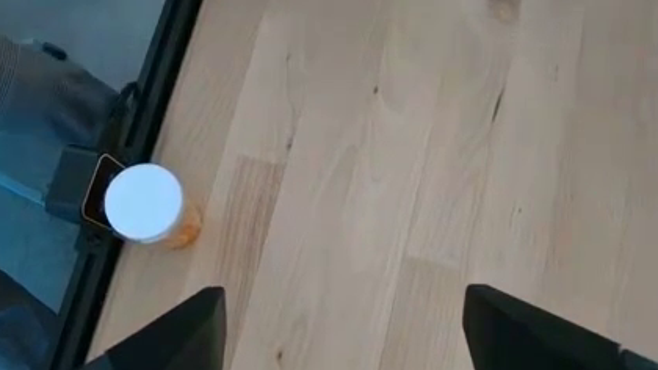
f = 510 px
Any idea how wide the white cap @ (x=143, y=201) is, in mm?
I'd put it at 46 mm.
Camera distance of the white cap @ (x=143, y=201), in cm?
29.4 cm, roughly.
